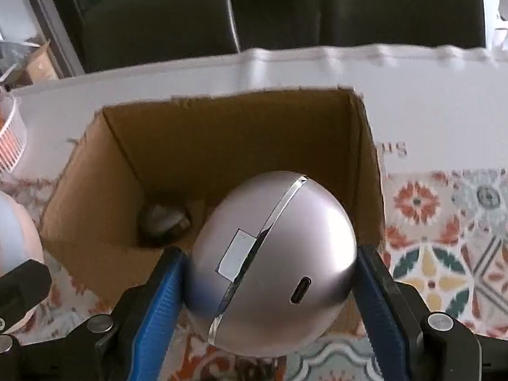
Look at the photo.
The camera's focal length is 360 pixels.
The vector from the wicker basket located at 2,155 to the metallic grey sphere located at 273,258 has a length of 0.58 metres.
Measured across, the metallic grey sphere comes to 0.05 metres.
